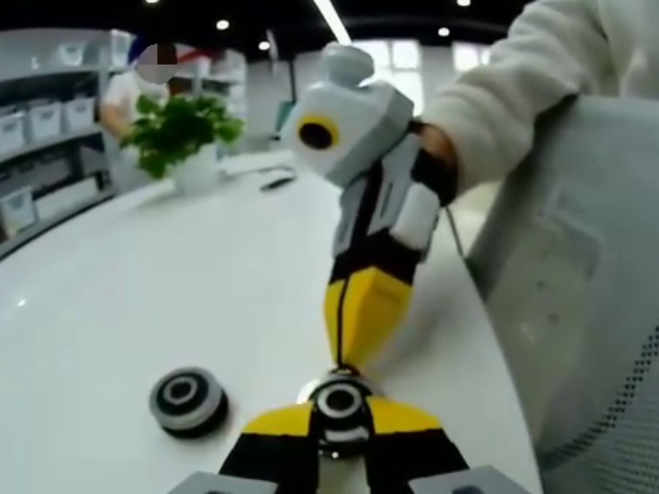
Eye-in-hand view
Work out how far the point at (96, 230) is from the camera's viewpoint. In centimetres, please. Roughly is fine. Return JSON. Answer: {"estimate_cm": 56}
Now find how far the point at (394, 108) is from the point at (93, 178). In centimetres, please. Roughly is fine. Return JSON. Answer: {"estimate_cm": 283}
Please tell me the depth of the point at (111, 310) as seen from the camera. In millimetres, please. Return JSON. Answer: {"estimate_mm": 236}
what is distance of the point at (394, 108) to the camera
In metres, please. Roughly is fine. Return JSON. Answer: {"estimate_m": 0.17}
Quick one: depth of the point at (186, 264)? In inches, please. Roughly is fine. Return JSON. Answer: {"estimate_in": 13}
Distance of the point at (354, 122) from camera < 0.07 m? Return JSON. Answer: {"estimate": false}
